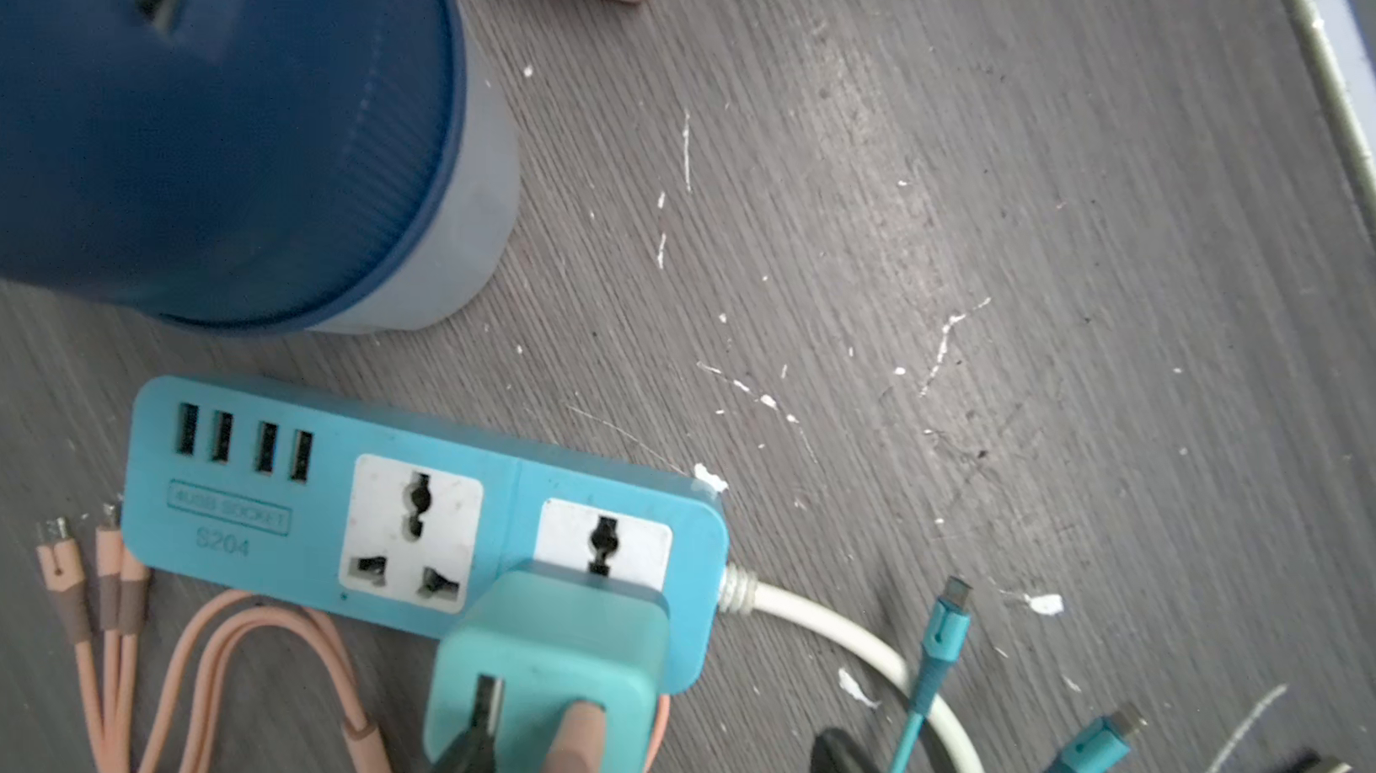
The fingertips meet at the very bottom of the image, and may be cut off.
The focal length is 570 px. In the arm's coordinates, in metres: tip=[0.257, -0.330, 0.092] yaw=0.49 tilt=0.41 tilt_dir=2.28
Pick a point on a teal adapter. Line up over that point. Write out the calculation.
Teal adapter: pixel (568, 634)
Spot straight below the gripper: (643, 764)
Gap right in the image ≈ -0.014 m
Gap up in the image ≈ 0.019 m
Image right, in the arm's axes = (cos(yaw), sin(yaw)) = (cos(0.49), sin(0.49)) = (0.882, 0.471)
Image up, in the arm's axes = (-sin(yaw), cos(yaw)) = (-0.471, 0.882)
Move = gap right × image right + gap up × image up = -0.014 × (0.882, 0.471) + 0.019 × (-0.471, 0.882) = (-0.021, 0.010) m
Target = tip + move = (0.257, -0.330) + (-0.021, 0.010) = (0.236, -0.320) m
Distance to move = √((-0.021)² + 0.010²) = 0.023 m
Lined up before the move (within 0.02 m)? 0.023 ≥ 0.02, so no
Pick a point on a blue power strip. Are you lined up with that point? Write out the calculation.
Blue power strip: pixel (303, 497)
Spot straight below the gripper: (643, 764)
Gap right in the image ≈ -0.089 m
Gap up in the image ≈ 0.035 m
Image right, in the arm's axes = (cos(yaw), sin(yaw)) = (cos(0.49), sin(0.49)) = (0.882, 0.471)
Image up, in the arm's axes = (-sin(yaw), cos(yaw)) = (-0.471, 0.882)
Move = gap right × image right + gap up × image up = -0.089 × (0.882, 0.471) + 0.035 × (-0.471, 0.882) = (-0.095, -0.011) m
Target = tip + move = (0.257, -0.330) + (-0.095, -0.011) = (0.162, -0.341) m
Distance to move = √((-0.095)² + (-0.011)²) = 0.096 m
Lined up (within 0.02 m)? 0.096 ≥ 0.02, so no
